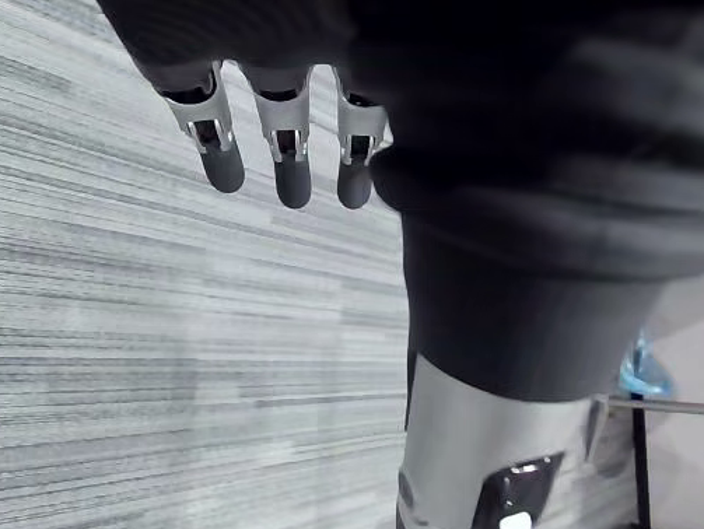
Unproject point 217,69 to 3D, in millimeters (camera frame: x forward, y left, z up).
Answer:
(108, 34, 50)

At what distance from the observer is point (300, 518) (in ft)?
2.331

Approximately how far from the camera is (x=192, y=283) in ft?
2.036

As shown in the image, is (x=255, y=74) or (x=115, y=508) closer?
(x=255, y=74)

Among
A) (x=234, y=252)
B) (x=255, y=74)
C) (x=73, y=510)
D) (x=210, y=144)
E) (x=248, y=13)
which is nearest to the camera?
(x=248, y=13)

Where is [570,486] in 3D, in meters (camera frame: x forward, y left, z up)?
(1.341, -0.708, -0.719)

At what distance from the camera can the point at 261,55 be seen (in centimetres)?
7.6

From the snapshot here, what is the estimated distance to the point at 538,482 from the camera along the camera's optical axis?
0.084 m

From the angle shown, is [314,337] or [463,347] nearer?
[463,347]

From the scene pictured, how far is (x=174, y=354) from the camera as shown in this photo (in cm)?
59.9

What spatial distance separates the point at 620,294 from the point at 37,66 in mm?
667

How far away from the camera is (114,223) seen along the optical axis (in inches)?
22.15

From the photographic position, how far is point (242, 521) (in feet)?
2.129

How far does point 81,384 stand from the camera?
0.530 m

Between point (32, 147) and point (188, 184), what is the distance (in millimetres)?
179

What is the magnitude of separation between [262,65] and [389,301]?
31.89 inches

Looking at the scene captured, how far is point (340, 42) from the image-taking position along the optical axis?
2.51 inches

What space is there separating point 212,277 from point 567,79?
2.094ft

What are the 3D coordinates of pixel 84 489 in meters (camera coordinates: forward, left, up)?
(0.525, 0.321, -0.269)

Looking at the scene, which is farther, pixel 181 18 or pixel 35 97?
pixel 35 97

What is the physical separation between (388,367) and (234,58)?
825 millimetres

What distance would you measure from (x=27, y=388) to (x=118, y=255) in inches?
7.00

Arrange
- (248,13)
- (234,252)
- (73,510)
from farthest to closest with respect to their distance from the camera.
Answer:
(234,252) → (73,510) → (248,13)
